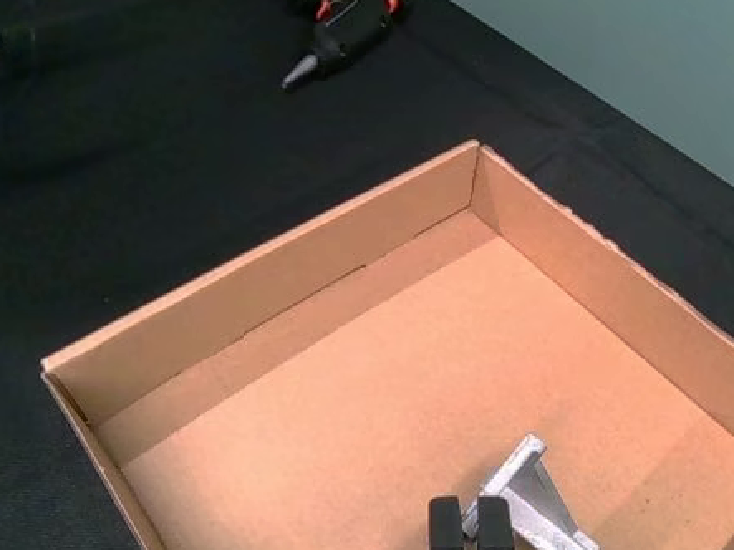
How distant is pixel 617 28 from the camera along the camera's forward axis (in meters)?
0.674

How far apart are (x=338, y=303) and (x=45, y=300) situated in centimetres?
12.5

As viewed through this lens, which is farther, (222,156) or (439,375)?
(222,156)

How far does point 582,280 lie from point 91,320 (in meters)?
0.211

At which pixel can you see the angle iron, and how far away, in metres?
(539, 504), 0.175 metres

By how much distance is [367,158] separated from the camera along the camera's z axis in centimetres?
35.3

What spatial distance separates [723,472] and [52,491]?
247 mm

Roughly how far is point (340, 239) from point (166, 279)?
0.269 feet

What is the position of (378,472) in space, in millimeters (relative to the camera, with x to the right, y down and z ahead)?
(4, 73, 239)

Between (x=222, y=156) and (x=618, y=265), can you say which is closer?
(x=618, y=265)

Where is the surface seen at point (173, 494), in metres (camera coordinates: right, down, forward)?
(-0.068, 0.077, 0.234)

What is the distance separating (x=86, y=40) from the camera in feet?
1.357

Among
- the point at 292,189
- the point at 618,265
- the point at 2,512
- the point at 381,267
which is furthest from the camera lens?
the point at 292,189

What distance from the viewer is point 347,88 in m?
0.391

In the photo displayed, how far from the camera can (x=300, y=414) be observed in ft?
0.831

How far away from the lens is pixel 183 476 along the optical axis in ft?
0.781

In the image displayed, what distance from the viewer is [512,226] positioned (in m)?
0.305

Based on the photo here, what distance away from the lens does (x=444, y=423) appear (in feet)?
0.826
